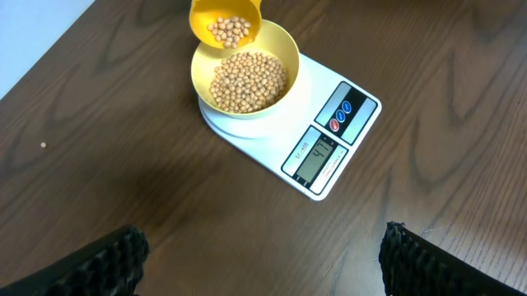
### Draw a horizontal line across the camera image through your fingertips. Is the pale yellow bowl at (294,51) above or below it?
above

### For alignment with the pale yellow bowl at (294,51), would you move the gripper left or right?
right

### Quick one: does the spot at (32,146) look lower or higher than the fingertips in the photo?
higher

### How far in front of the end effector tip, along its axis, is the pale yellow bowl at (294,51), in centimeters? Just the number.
23.9

